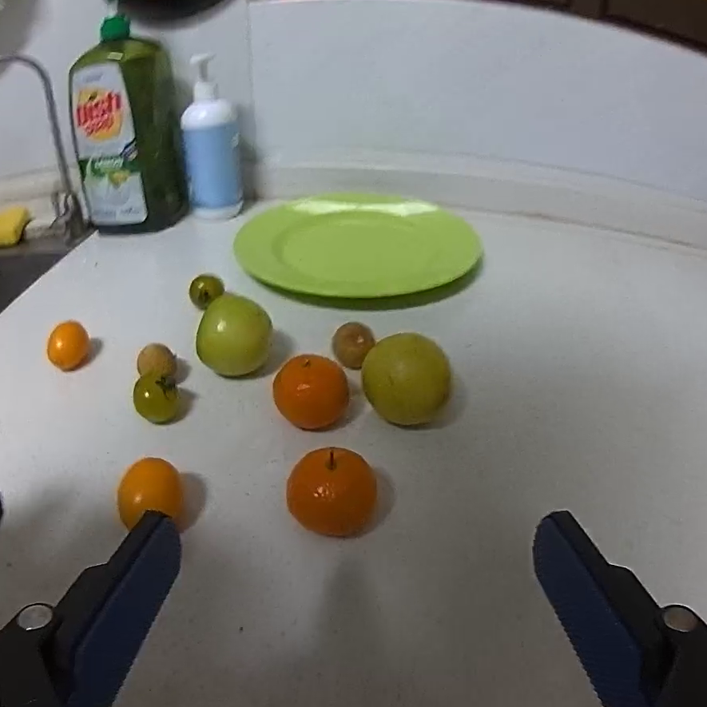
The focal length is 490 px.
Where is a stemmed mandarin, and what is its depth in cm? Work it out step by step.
Location: (332, 493)
Edge pixels: (286, 489), (378, 495)
Size in the image = √((378 - 286)² + (495 - 489)²) = 92 px
Real size ≈ 4.0 cm
Depth = focal length × real size / size in the image = 490 × 4.0 / 92 = 21.3 cm
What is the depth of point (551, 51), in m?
0.422
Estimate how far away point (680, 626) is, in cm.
6.3
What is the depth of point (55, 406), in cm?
28.4
